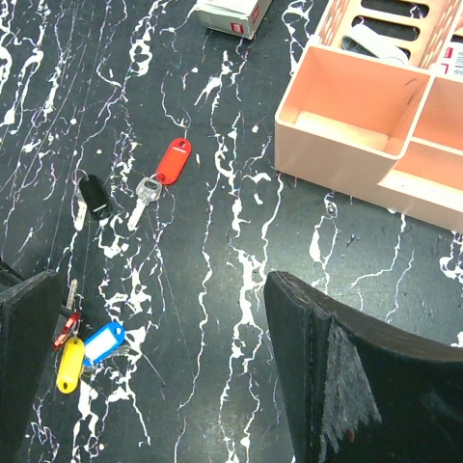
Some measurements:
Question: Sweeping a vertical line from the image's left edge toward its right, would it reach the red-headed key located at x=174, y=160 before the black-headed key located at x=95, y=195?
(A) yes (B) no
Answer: (B) no

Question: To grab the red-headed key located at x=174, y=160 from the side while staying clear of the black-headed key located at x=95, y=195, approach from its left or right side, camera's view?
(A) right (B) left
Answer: (A) right

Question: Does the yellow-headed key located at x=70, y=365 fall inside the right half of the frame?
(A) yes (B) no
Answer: (B) no

